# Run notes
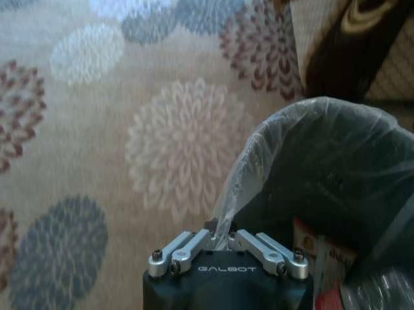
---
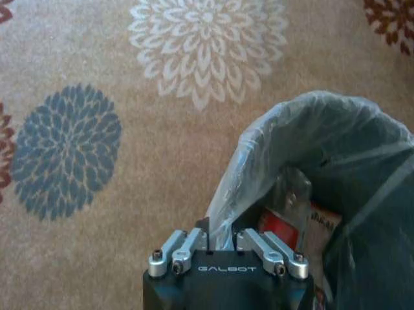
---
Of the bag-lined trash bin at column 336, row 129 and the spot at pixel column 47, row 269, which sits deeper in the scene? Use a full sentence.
Between the bag-lined trash bin at column 336, row 129 and the spot at pixel column 47, row 269, the greater distance from the camera belongs to the spot at pixel column 47, row 269.
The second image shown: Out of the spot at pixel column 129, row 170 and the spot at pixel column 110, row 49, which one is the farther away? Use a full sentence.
Comparing the spot at pixel column 129, row 170 with the spot at pixel column 110, row 49, the object at greater depth is the spot at pixel column 110, row 49.
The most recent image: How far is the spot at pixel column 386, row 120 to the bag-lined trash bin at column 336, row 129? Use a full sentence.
The straight-line distance between the spot at pixel column 386, row 120 and the bag-lined trash bin at column 336, row 129 is 4.2cm.
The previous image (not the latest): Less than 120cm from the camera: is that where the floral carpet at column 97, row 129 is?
Yes
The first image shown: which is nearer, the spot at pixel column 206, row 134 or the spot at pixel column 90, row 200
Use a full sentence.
Between the spot at pixel column 206, row 134 and the spot at pixel column 90, row 200, the one that comes first in depth is the spot at pixel column 90, row 200.
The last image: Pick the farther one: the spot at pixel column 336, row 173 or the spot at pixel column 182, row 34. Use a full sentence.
Comparing the spot at pixel column 182, row 34 and the spot at pixel column 336, row 173, the more distant object is the spot at pixel column 182, row 34.
